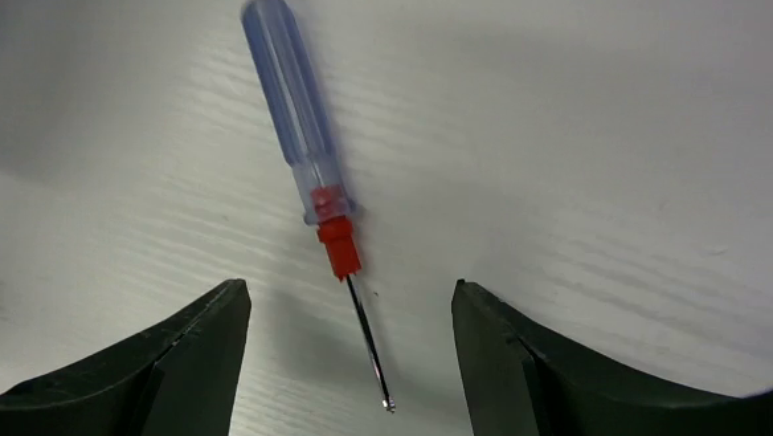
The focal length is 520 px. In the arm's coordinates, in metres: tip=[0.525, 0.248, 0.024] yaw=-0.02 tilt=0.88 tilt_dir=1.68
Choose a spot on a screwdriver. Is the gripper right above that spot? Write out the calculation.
Screwdriver: at (286, 74)
Where the gripper would land: (354, 287)
Gap right in the picture ≈ -0.018 m
Gap up in the picture ≈ 0.065 m
Picture right, in the arm's axes = (cos(yaw), sin(yaw)) = (cos(-0.02), sin(-0.02)) = (1.000, -0.020)
Picture up, in the arm's axes = (-sin(yaw), cos(yaw)) = (0.020, 1.000)
Move = gap right · picture right + gap up · picture up = -0.018 · (1.000, -0.020) + 0.065 · (0.020, 1.000) = (-0.017, 0.065) m
Target = tip + move = (0.525, 0.248) + (-0.017, 0.065) = (0.508, 0.313) m
Length of the move = √((-0.017)² + 0.065²) = 0.067 m
Lined up (within 0.02 m)? 0.067 ≥ 0.02, so no
